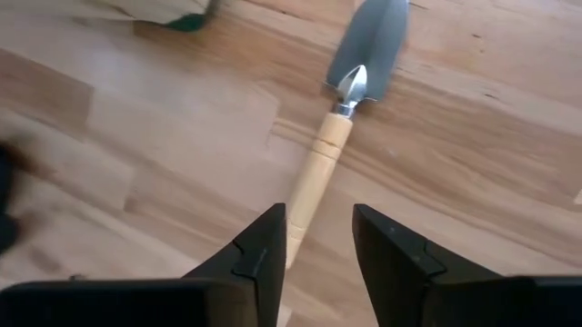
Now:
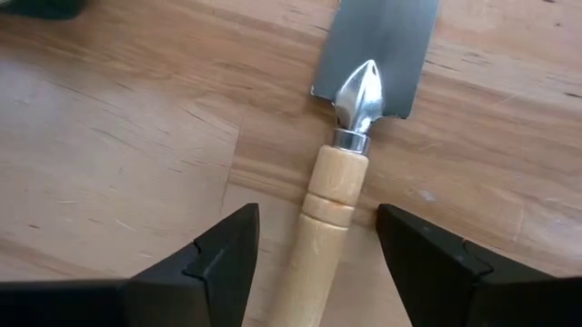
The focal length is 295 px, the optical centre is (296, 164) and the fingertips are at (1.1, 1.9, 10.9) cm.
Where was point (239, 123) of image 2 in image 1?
[281, 97]
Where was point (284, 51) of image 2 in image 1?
[312, 56]
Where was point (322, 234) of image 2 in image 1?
[320, 161]
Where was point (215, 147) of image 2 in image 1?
[265, 110]
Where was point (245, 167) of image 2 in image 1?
[280, 124]
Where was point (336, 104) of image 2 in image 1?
[338, 89]
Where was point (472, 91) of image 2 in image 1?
[424, 88]
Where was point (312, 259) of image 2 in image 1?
[312, 177]
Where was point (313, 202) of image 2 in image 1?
[317, 143]
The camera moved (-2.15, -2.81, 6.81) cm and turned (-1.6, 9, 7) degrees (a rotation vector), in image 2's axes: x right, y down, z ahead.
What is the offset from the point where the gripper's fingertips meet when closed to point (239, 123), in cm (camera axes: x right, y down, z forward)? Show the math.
In image 1: (281, 97)
Lens distortion: small
With the camera's turn undone = (281, 97) rotated by (1.6, -9, -7) degrees = (225, 92)
Shift in y = 92 − 123 = -31 px
Pixels from centre = 92 − 164 = -72 px
Depth = (focal length × move down − pixels from centre × move ahead) / shift = (295 × (-2.81) − (-72) × 6.81) / (-31) = (-828.95 − (-490.32)) / (-31) = -338.63 / (-31) = 10.9 cm
Right of the camera = (x − centre x) × depth / focal length = (239 − 296) × 10.9 / 295 = -2.1 cm
Down from the camera = (y − centre y) × depth / focal length = (123 − 164) × 10.9 / 295 = -1.5 cm
Offset = (right, down, depth) − fingertips = (-2.1, -1.5, 10.9) − (1.1, 1.9, 10.9) = (-3.2, -3.4, 0.0) cm
Would closing now pinch that exact spot? no
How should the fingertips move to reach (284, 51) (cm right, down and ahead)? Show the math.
In image 1: (312, 56)
Lens distortion: small
With the camera's turn undone = (312, 56) rotated by (1.6, -9, -7) degrees = (251, 47)
Shift in x = 251 − 284 = -33 px
Pixels from centre = 251 − 296 = -45 px
Depth = (focal length × move right − pixels from centre × move ahead) / shift = (295 × (-2.15) − (-45) × 6.81) / (-33) = (-634.25 − (-306.45)) / (-33) = -327.8 / (-33) = 9.9 cm
Right of the camera = (x − centre x) × depth / focal length = (284 − 296) × 9.9 / 295 = -0.4 cm
Down from the camera = (y − centre y) × depth / focal length = (51 − 164) × 9.9 / 295 = -3.8 cm
Offset = (right, down, depth) − fingertips = (-0.4, -3.8, 9.9) − (1.1, 1.9, 10.9) = (-1.5, -5.7, -1.0) cm
Would closing now pinch that exact spot? no
